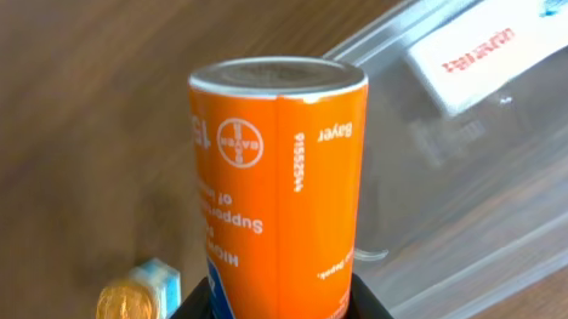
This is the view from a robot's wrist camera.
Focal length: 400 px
<question>point (141, 12) further than 10 centimetres from cam</question>
<answer>Yes</answer>
<question>In this image, is point (459, 248) over 70 centimetres away from the camera?</question>
<answer>No</answer>
<question>Please determine whether point (237, 255) is closer to the camera than point (123, 197).</question>
<answer>Yes</answer>
<question>Depth estimate for point (131, 167), please.</question>
<answer>30.9 centimetres</answer>
<question>Depth to point (257, 154), please.</question>
<answer>6.1 centimetres</answer>
<question>Quick one: depth of point (260, 176)?</question>
<answer>6.2 centimetres</answer>
